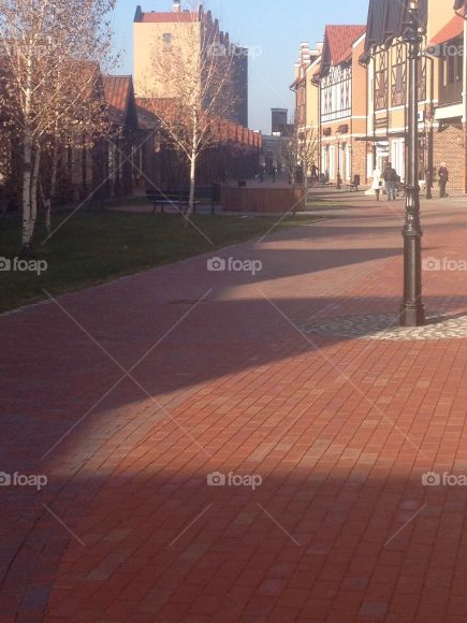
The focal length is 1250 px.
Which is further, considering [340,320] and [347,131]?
[347,131]

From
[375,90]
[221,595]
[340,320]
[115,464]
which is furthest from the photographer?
[375,90]

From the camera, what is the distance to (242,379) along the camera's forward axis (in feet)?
32.2

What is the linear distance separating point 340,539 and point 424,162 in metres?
53.7

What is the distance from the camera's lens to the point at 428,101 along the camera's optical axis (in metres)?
58.7

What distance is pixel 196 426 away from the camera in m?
8.23

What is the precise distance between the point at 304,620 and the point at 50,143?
20112 millimetres

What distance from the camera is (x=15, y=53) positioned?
73.5 feet

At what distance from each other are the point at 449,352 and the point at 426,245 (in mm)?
13285

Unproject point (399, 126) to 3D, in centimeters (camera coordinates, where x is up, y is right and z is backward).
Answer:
(993, 893, -6635)

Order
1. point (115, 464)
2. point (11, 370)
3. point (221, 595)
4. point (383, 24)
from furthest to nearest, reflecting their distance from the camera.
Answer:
point (383, 24) > point (11, 370) > point (115, 464) > point (221, 595)

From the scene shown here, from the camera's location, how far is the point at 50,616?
5.04m

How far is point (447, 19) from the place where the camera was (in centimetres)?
5914

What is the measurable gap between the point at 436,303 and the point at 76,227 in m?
18.2

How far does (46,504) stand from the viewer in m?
6.55

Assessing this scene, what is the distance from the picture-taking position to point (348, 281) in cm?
1715

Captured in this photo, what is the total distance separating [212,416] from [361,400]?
113 centimetres

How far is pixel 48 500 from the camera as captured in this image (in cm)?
663

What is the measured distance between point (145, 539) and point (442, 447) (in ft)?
7.49

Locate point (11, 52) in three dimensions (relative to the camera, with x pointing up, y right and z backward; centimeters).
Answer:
(477, -410, -2259)

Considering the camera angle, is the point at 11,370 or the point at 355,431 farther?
the point at 11,370

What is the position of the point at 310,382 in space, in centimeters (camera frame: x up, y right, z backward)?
(-54, 59, -960)

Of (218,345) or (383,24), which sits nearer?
(218,345)
